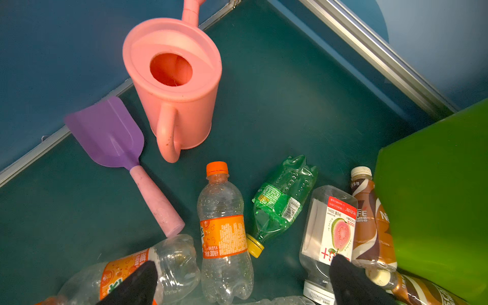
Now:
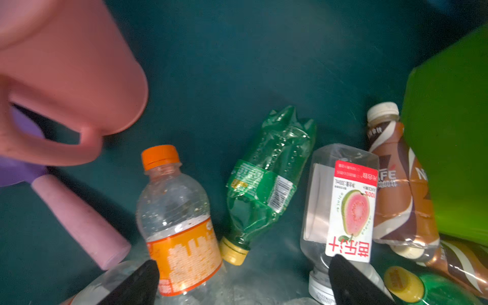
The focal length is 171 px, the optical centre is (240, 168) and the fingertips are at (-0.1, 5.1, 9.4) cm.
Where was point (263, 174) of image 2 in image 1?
[280, 195]
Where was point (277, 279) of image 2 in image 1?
[280, 280]
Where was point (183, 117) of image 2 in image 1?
[228, 148]
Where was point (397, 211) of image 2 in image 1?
[367, 238]
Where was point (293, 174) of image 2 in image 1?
[301, 197]
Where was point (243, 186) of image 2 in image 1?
[266, 201]
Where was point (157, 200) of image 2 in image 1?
[215, 194]
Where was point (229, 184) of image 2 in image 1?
[256, 197]
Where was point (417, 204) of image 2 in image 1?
[380, 235]
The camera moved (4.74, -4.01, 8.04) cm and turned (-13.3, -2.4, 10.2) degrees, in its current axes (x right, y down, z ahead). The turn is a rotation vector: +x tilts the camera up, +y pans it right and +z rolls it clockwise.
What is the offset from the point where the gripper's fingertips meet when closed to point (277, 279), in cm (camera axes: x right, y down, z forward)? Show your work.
Same point in image 1: (280, 280)
Lens distortion: small
Without the rotation = (280, 280) rotated by (13.3, 2.4, -10.2) degrees = (297, 223)
Disparity in y = 223 - 279 = -56 px
Pixels from centre = 223 - 168 = 55 px
Depth = (focal length * move down - pixels from centre * move ahead) / disparity = (171 * (-4.01) - 55 * 8.04) / (-56) = (-685.71 - 442.2) / (-56) = -1127.91 / (-56) = 20.1 cm
Right of the camera: about 4.3 cm
Down from the camera: about 11.9 cm
From the fingertips = (right, down, depth) - fingertips = (4.3, 11.9, 20.1) - (-0.1, 5.1, 9.4) = (4.4, 6.8, 10.7) cm
Between the fingers? no
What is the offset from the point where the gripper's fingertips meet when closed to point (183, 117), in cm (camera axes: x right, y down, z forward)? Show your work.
Same point in image 1: (228, 148)
Lens distortion: small
Without the rotation = (228, 148) rotated by (13.3, 2.4, -10.2) degrees = (228, 108)
Disparity in x = 228 - 183 = 45 px
Pixels from centre = 228 - 240 = -12 px
Depth = (focal length * move right - pixels from centre * move ahead) / disparity = (171 * 4.74 - (-12) * 8.04) / 45 = (810.54 - (-96.48)) / 45 = 907.02 / 45 = 20.2 cm
Right of the camera: about -6.8 cm
Down from the camera: about -5.6 cm
From the fingertips = (right, down, depth) - fingertips = (-6.8, -5.6, 20.2) - (-0.1, 5.1, 9.4) = (-6.7, -10.7, 10.8) cm
Between the fingers? no
